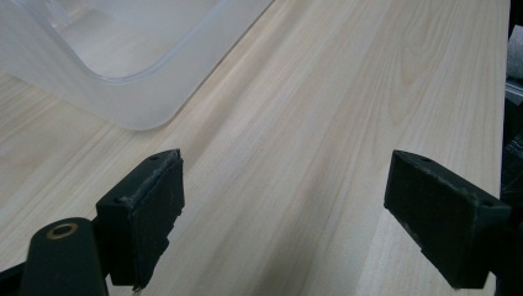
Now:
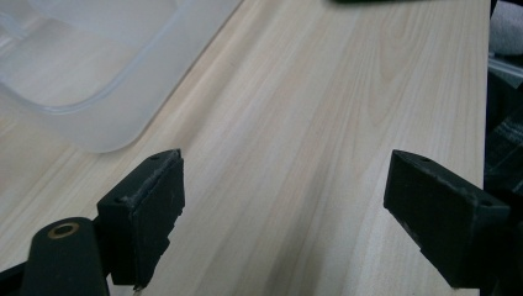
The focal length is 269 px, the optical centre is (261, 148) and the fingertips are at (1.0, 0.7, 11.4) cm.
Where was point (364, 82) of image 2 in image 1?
[385, 83]
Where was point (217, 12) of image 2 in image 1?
[249, 12]
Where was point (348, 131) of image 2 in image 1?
[369, 127]
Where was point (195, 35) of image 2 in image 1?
[229, 29]
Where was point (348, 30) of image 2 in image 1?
[371, 35]
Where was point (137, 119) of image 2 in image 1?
[173, 100]
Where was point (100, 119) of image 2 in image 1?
[144, 94]
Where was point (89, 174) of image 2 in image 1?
[123, 150]
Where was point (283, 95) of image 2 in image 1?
[307, 91]
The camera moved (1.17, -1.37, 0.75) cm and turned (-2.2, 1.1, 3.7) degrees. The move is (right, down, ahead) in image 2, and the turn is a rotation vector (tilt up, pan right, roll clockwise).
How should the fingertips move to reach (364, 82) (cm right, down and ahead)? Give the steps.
Same point in image 1: (385, 83)
Lens distortion: small
Without the rotation = (385, 83) rotated by (2.2, -1.1, -3.7) degrees = (375, 65)
Shift in y = 65 - 82 = -17 px
Pixels from centre = 65 - 148 = -83 px
Depth = (focal length * move down - pixels from centre * move ahead) / shift = (269 * (-1.37) - (-83) * 0.75) / (-17) = (-368.53 - (-62.25)) / (-17) = -306.28 / (-17) = 18.0 cm
Right of the camera = (x - centre x) * depth / focal length = (364 - 261) * 18.0 / 269 = 6.9 cm
Down from the camera = (y - centre y) * depth / focal length = (82 - 148) * 18.0 / 269 = -4.4 cm
Offset = (right, down, depth) - fingertips = (6.9, -4.4, 18.0) - (1.0, 0.7, 11.4) = (5.9, -5.1, 6.6) cm
Would the fingertips close on that exact spot? no
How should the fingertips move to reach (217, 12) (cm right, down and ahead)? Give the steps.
Same point in image 1: (249, 12)
Lens distortion: small
Without the rotation = (249, 12) rotated by (2.2, -1.1, -3.7) degrees = (234, 0)
Shift in x = 234 - 217 = 17 px
Pixels from centre = 234 - 261 = -27 px
Depth = (focal length * move right - pixels from centre * move ahead) / shift = (269 * 1.17 - (-27) * 0.75) / 17 = (314.73 - (-20.25)) / 17 = 334.98 / 17 = 19.7 cm
Right of the camera = (x - centre x) * depth / focal length = (217 - 261) * 19.7 / 269 = -3.2 cm
Down from the camera = (y - centre y) * depth / focal length = (12 - 148) * 19.7 / 269 = -10.0 cm
Offset = (right, down, depth) - fingertips = (-3.2, -10.0, 19.7) - (1.0, 0.7, 11.4) = (-4.2, -10.7, 8.3) cm
Would the fingertips close on that exact spot? no
